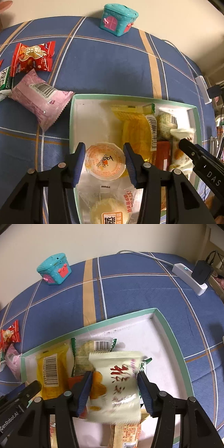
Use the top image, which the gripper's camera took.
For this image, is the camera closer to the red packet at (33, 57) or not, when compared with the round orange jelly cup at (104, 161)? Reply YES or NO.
NO.
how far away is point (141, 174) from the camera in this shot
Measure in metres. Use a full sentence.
Measured from the camera, point (141, 174) is 0.069 metres away.
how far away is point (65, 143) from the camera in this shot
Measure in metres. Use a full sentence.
The camera is separated from point (65, 143) by 0.136 metres.
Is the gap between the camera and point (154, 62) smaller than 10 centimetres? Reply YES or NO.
NO.
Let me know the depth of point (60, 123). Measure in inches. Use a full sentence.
The distance between the lens and point (60, 123) is 5.5 inches.
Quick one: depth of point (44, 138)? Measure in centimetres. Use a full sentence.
Looking through the camera, point (44, 138) is about 12.8 centimetres away.
